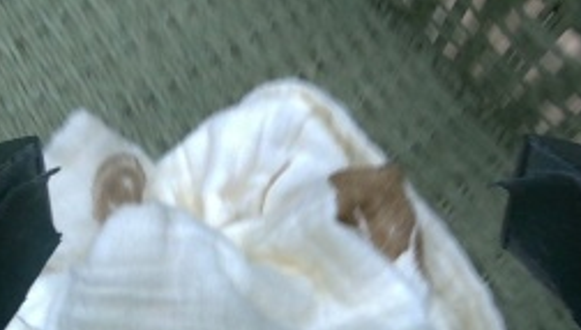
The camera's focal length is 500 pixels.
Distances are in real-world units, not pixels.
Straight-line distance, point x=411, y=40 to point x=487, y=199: 2.6 inches.
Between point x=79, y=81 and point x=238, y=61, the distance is 2.5 inches.
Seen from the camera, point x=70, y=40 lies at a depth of 7.5 inches.
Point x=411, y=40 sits 7.9 inches from the camera.
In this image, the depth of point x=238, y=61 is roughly 7.6 inches.
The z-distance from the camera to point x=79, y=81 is 7.4 inches.
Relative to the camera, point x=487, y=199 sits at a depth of 7.4 inches.
